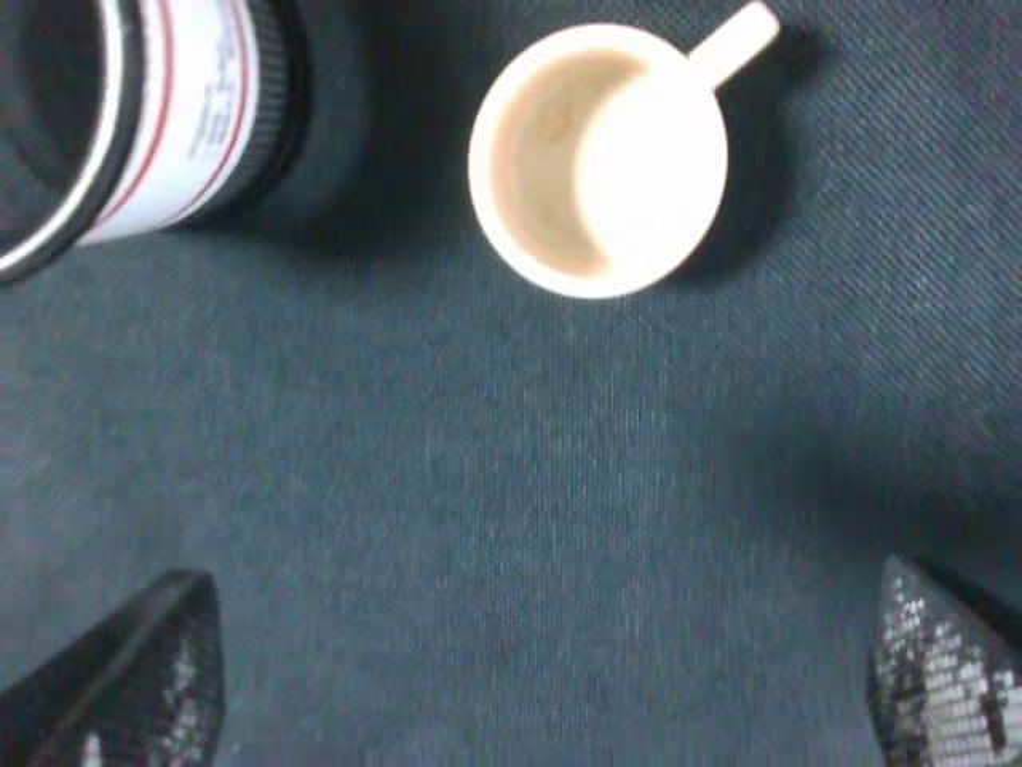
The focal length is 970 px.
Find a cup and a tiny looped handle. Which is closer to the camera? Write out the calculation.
Cup: pixel (598, 147), depth ≈ 24.4 cm
Tiny looped handle: pixel (751, 31), depth ≈ 20.4 cm
Depths: 20.4 < 24.4
Closer: tiny looped handle
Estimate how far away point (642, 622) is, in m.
0.277
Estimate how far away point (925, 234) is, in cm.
24.4
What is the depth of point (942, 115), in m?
0.237
